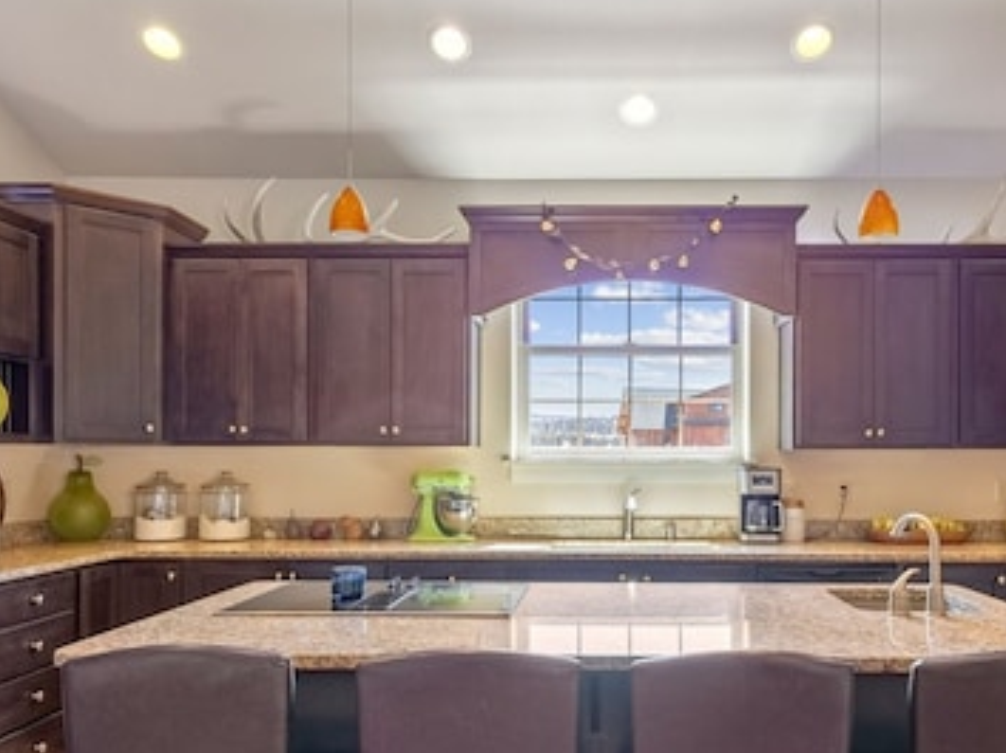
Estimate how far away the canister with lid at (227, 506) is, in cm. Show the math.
Endpoints: (224, 471), (224, 541)
Physical size ≈ 36.9 cm
Apparent size = 541 - 471 = 70 px
Focal length ≈ 890 px
Distance from the camera = focal length · physical size / apparent size = 890 · 36.9 / 70 = 469.2 cm
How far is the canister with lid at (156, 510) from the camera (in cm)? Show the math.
Endpoints: (160, 471), (160, 542)
Physical size ≈ 36.9 cm
Apparent size = 542 - 471 = 71 px
Distance from the camera = focal length · physical size / apparent size = 890 · 36.9 / 71 = 462.5 cm
